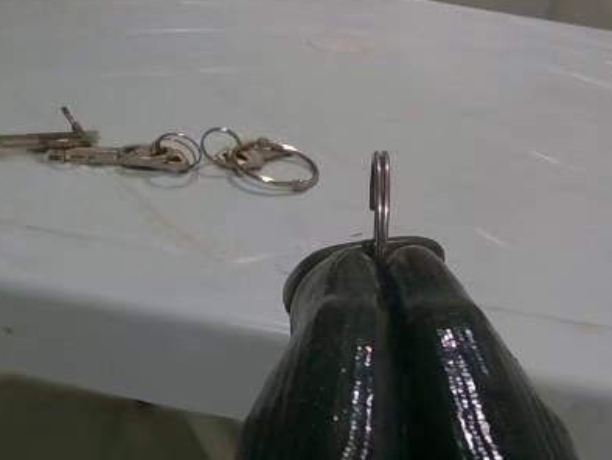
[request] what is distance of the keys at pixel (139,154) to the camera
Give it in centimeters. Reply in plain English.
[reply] The keys at pixel (139,154) sits about 27.3 cm away.
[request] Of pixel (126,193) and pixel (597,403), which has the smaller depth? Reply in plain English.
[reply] Pixel (597,403) sits closer.
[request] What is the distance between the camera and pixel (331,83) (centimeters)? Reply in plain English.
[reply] It's about 42.1 cm away.
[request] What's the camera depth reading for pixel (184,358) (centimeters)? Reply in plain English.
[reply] I'd say 20.5 cm.
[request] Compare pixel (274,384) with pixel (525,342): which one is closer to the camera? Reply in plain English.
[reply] Pretty sure it's pixel (274,384).
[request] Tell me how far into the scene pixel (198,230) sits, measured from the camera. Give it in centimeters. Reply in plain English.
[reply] Estimated at 22.2 cm.
